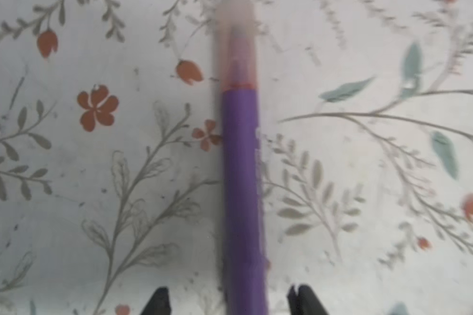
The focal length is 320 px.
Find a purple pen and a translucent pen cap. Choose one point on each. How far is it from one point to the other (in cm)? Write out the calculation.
Purple pen: pixel (245, 237), depth ~ 11.9 cm
Translucent pen cap: pixel (235, 17), depth ~ 13.9 cm
Difference in the image plane ~ 8.2 cm
Depth difference = 13.9 - 11.9 = 2.0 cm
Total distance = sqrt(difference in the image plane**2 + depth difference**2) = sqrt(8.2**2 + 2.0**2) = 8.4 cm
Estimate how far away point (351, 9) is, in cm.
14.8
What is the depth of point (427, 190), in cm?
14.5
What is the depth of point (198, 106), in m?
0.133
